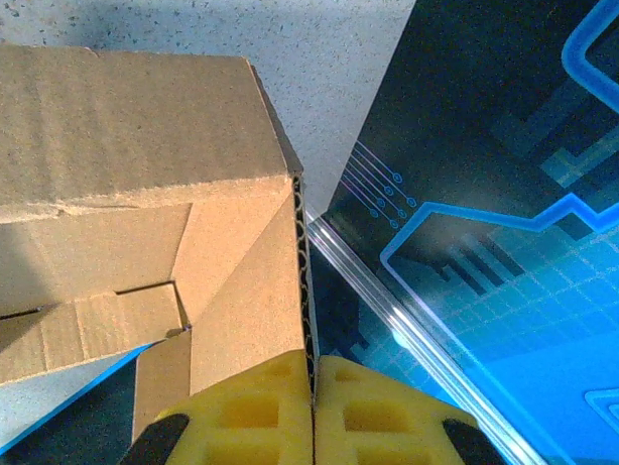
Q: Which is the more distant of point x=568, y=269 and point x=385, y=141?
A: point x=385, y=141
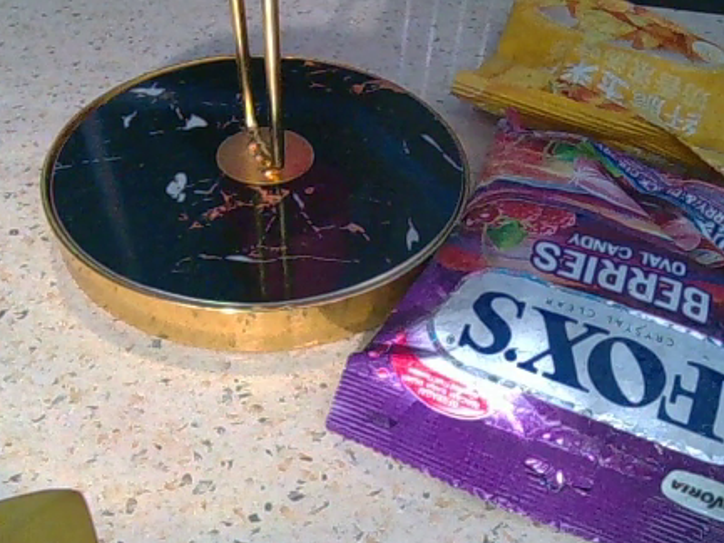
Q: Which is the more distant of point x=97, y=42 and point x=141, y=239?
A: point x=97, y=42
